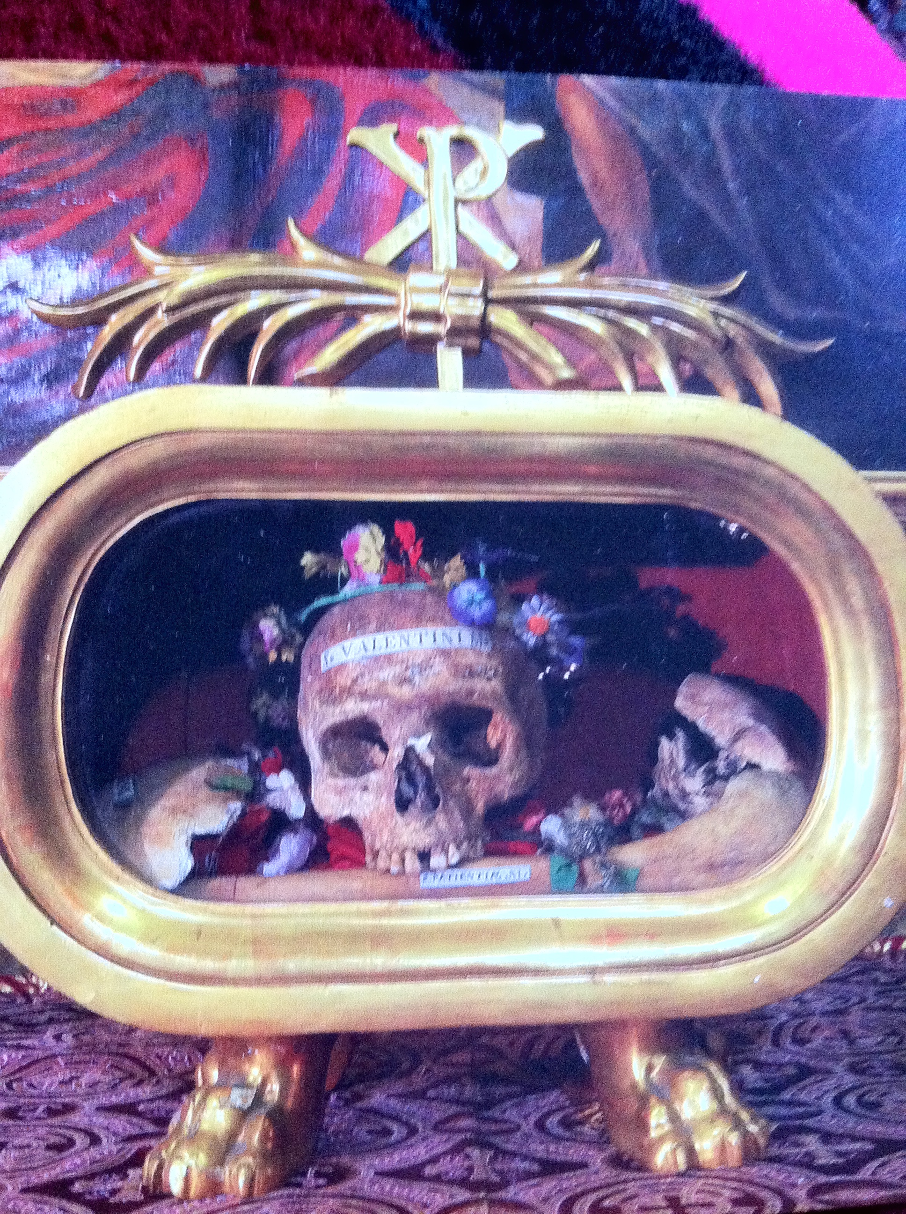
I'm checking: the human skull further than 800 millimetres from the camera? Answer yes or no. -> yes
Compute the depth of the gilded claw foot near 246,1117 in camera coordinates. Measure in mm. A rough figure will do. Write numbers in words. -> nine hundred sixteen millimetres
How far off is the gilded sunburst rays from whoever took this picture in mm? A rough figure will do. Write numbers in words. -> nine hundred fifty-two millimetres
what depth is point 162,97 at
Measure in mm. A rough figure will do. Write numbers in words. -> nine hundred forty-five millimetres
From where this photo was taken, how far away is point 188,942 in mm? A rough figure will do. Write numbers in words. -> nine hundred twenty-two millimetres
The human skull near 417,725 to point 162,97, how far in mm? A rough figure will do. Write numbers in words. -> three hundred ninety-one millimetres
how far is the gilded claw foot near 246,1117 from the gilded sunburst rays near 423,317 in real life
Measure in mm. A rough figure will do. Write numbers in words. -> four hundred sixty-four millimetres
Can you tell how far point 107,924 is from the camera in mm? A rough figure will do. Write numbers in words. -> nine hundred twenty millimetres
